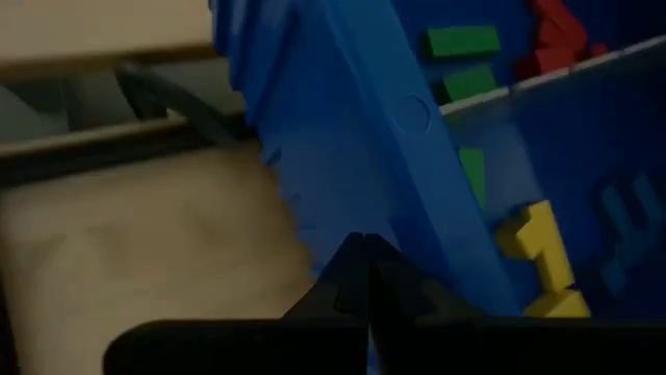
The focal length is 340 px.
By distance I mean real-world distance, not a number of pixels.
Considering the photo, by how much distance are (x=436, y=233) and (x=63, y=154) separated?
0.26 m

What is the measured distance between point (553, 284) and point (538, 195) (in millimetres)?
82

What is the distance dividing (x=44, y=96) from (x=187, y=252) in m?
0.15

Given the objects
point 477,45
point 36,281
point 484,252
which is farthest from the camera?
point 477,45

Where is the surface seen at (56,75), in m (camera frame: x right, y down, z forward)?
(-0.194, -0.080, 0.232)

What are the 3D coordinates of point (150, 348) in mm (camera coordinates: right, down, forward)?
(-20, 17, 35)

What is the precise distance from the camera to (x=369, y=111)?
8.0cm

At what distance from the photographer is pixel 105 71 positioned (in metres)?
0.24

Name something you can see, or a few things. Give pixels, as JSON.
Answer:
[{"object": "blue bin", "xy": [343, 135]}]

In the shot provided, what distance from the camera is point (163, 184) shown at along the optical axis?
10.06 inches

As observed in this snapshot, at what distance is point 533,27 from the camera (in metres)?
0.32

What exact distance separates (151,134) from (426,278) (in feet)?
0.80

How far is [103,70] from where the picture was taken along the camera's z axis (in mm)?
242

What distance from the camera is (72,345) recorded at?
22.0cm

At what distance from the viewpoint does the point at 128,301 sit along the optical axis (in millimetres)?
235

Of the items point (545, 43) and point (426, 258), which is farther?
point (545, 43)

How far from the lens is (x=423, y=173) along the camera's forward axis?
0.260 feet

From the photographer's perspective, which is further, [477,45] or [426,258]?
[477,45]
